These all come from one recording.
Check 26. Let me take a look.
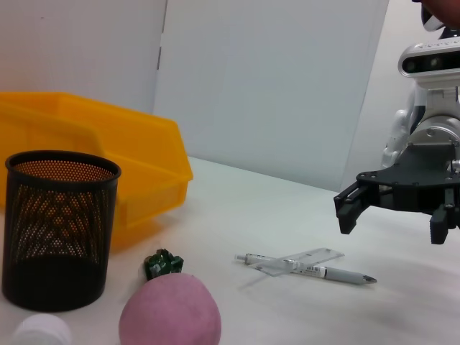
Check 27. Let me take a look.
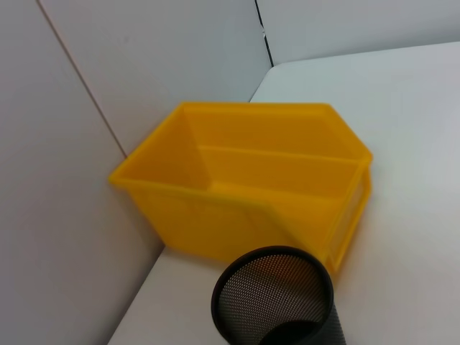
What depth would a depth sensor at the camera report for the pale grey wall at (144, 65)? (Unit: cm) 48.9 centimetres
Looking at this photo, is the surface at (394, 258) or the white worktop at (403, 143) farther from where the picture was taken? The white worktop at (403, 143)
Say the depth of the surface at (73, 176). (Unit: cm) 40.7 centimetres
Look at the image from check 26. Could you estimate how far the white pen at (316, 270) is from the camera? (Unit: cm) 46.3 centimetres
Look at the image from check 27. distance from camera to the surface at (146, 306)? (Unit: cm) 45.8 centimetres
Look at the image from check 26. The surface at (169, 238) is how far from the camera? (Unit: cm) 49.3 centimetres
